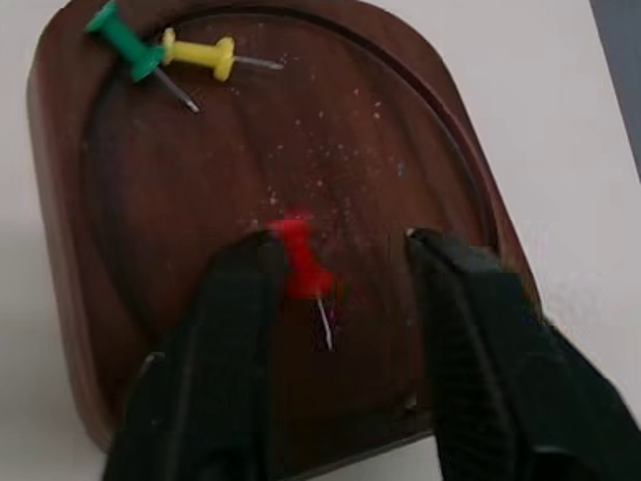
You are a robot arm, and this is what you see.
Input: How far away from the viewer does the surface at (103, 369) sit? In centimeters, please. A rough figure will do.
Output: 10
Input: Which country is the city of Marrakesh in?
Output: Marrakesh is in Morocco.
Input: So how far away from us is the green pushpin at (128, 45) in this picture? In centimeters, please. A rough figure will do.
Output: 11
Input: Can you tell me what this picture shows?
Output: A gripper's two dark jaws reach over a dark brown tray that holds a green, a yellow and a red pushpin, on a pale surface.
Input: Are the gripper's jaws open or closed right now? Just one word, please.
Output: Open
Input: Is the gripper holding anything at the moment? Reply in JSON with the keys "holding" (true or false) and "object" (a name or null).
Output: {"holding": false, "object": null}
